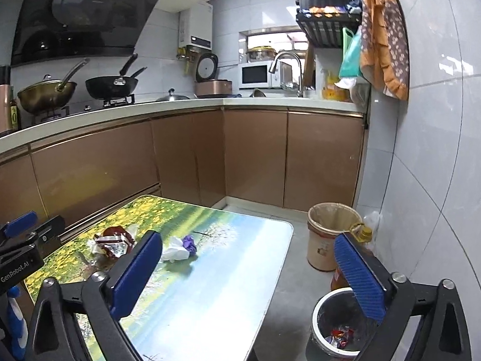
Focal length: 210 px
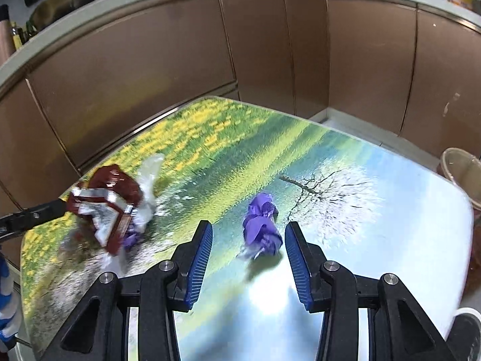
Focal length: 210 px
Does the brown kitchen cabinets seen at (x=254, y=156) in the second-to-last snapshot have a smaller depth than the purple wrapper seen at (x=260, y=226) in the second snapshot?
no

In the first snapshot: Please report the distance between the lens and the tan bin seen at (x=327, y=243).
83.8 centimetres

